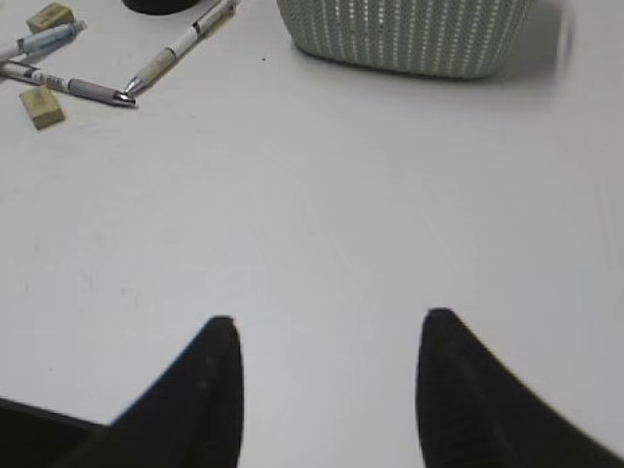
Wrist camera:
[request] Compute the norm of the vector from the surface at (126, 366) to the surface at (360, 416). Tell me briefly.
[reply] Roughly 13.2 cm in a straight line.
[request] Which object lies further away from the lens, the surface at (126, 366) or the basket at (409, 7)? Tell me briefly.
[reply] The basket at (409, 7), by depth.
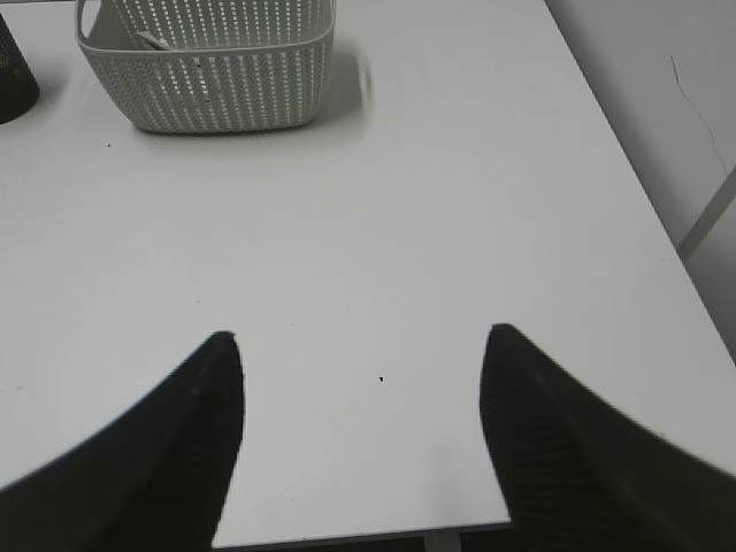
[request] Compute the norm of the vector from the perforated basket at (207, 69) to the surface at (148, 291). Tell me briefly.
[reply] Roughly 17.6 cm in a straight line.
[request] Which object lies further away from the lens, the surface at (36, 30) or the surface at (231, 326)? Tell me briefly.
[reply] The surface at (36, 30), by depth.
